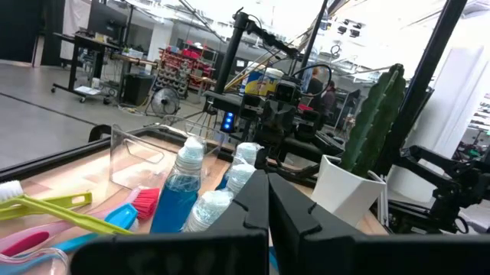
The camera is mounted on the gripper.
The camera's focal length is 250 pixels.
Input: How far am I from the bottle at column 178, row 198, measured at the fingertips? Round it.
Output: 8 inches
Input: What direction, left or right, puts the gripper in line with the pink brush at column 26, row 239?
Output: left
Input: what's the forward distance to the pink brush at column 26, row 239 from the fingertips along the approach axis
Round it.
Output: 5 inches
